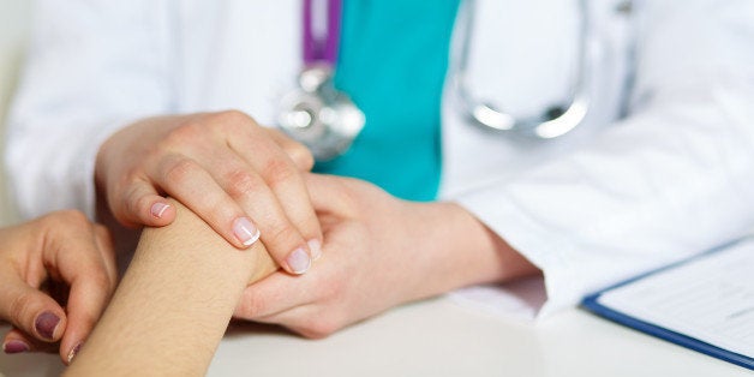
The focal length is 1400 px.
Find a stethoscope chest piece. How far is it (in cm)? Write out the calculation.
Location: (321, 114)
Edges: (299, 76), (342, 153)
Span in pixels = √((342 − 299)² + (153 − 76)²) = 88 px
True span ≈ 4.7 cm
Depth = focal length × true span / span in pixels = 1400 × 4.7 / 88 = 74.8 cm
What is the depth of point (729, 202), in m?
0.693
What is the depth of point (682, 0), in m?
0.784
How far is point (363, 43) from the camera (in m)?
0.773
